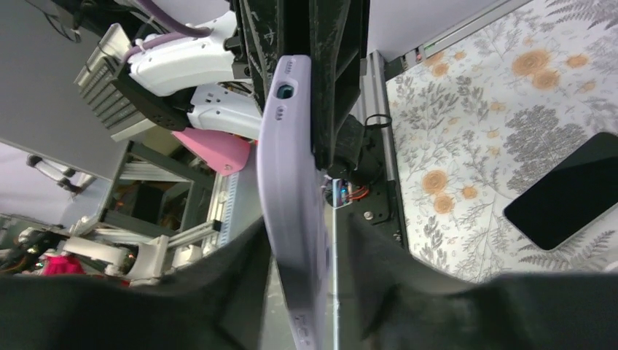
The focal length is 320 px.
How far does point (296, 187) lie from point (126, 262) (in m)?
1.102

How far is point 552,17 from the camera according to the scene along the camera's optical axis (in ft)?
1.519

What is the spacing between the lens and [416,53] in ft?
2.112

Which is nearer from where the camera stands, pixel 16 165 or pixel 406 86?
pixel 406 86

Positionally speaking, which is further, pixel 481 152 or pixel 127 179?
pixel 127 179

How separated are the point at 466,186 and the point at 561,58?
216 mm

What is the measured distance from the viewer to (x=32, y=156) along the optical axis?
2.455 metres

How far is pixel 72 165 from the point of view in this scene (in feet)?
6.120

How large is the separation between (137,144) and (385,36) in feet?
6.571

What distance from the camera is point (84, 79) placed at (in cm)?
81.1

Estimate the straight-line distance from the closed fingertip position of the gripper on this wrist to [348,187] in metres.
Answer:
0.450

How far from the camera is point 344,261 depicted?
0.530 m

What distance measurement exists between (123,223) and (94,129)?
621 mm

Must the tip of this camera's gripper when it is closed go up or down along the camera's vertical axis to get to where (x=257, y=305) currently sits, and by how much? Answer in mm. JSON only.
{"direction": "down", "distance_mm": 31}

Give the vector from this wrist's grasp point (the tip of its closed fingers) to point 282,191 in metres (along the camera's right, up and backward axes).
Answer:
(-0.007, 0.015, 0.067)

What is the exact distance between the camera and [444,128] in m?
0.509

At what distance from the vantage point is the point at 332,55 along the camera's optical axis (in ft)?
0.409

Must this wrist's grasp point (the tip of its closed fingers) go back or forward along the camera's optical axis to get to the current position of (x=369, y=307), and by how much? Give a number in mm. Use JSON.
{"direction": "back", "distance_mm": 36}

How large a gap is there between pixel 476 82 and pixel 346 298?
40.3 cm

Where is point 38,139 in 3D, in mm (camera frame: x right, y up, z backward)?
(-1561, 222, -1777)

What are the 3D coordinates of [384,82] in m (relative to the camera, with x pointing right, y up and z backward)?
(0.153, 0.204, -0.666)

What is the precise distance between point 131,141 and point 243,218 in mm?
1741

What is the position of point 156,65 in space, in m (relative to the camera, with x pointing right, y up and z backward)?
(-0.182, 0.132, -0.366)

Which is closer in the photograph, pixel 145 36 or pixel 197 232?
pixel 145 36

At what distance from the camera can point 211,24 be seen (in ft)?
1.063

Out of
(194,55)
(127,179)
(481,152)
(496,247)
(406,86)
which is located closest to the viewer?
(194,55)

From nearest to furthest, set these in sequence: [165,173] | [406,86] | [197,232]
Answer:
[406,86], [197,232], [165,173]
